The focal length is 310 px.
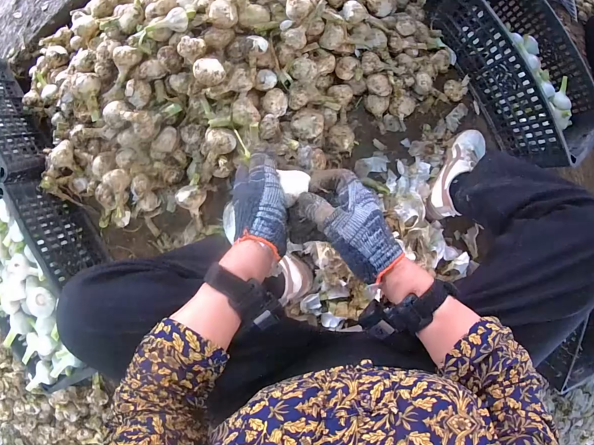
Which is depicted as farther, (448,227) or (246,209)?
(448,227)

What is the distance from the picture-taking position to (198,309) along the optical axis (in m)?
0.274

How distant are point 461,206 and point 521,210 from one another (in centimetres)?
18.3

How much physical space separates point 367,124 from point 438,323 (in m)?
0.476

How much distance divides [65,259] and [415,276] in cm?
63.0

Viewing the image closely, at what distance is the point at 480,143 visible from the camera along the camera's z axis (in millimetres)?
611

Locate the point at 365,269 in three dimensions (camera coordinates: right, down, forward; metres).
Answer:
(0.067, 0.045, 0.290)

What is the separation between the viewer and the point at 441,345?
26.5cm

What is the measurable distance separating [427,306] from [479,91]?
2.032 feet

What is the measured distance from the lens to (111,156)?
0.553 meters

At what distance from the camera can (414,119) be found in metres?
0.630

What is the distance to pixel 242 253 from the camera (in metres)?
0.290

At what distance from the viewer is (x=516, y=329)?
268 mm

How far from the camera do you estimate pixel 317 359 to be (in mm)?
358

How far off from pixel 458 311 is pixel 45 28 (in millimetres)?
1110

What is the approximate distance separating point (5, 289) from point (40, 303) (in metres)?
0.115

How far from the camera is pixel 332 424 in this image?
0.190 metres

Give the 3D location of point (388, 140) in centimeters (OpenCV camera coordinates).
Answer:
(20.0, -17.7, 62.9)

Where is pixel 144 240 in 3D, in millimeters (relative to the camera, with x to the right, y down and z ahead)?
(-349, 39, 647)
